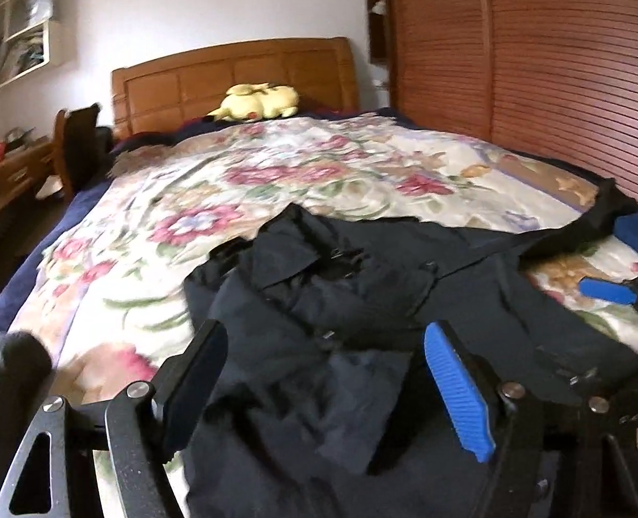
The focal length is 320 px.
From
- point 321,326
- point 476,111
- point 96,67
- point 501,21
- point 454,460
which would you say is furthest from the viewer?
point 96,67

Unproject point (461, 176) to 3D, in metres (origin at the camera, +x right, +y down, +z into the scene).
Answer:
(0.368, -0.212, 0.762)

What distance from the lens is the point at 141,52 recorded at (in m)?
1.357

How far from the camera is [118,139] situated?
145.5 cm

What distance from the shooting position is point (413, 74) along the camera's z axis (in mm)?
1370

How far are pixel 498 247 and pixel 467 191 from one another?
12.51 inches

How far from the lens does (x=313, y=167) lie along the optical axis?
938 mm

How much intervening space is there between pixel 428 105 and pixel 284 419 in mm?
1500

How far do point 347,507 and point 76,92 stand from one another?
2.164 meters

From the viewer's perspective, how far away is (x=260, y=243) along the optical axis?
1.616 feet

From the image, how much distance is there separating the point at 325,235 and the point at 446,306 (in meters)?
0.235

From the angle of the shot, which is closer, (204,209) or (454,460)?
(454,460)

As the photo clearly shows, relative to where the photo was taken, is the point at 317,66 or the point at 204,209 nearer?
the point at 204,209

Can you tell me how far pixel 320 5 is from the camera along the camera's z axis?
1.531m

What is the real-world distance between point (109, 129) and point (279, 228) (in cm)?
158.8

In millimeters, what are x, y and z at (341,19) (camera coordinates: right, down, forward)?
(130, -1493, 1612)

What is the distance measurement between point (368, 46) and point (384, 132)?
984mm

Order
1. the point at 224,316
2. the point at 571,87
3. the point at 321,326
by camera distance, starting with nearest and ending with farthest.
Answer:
the point at 224,316 → the point at 321,326 → the point at 571,87

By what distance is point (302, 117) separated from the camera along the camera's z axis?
59.77 inches

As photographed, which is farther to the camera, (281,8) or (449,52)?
(281,8)

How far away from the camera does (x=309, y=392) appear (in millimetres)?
240

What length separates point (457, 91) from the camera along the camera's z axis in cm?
113.1

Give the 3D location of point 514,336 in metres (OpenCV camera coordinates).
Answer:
(0.213, 0.087, 0.301)
